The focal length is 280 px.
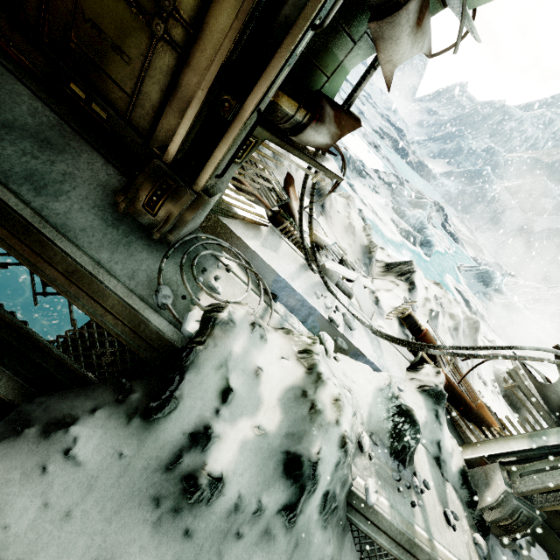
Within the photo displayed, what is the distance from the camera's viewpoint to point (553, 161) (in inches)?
1934

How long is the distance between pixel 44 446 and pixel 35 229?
3.49ft

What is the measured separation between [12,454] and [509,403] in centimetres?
815

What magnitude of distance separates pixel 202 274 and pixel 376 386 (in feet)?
5.79

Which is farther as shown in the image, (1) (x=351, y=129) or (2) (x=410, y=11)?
(1) (x=351, y=129)

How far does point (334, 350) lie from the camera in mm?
2543

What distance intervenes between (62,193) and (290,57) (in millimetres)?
1499

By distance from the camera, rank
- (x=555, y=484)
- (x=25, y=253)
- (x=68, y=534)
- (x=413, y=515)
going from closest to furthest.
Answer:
(x=68, y=534)
(x=25, y=253)
(x=413, y=515)
(x=555, y=484)

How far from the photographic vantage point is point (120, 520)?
4.06 feet

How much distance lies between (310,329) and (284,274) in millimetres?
586

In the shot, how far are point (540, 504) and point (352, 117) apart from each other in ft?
12.0

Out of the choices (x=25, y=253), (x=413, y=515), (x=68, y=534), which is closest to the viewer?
(x=68, y=534)

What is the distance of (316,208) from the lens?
5.05 m

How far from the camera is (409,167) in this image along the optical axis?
31.4 m

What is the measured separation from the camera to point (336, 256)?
12.5ft

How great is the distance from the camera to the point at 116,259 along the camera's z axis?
5.48 ft

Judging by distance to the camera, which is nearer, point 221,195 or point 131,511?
point 131,511

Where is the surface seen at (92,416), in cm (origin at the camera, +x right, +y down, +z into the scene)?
(-93, 68, 139)

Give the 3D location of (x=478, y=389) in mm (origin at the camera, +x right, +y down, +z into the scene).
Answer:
(3691, 2045, 5215)

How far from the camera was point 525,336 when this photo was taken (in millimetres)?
13070

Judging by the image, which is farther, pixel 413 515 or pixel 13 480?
pixel 413 515

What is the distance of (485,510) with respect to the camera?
98.4 inches

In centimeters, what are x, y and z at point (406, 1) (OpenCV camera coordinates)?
(68, -150, 151)
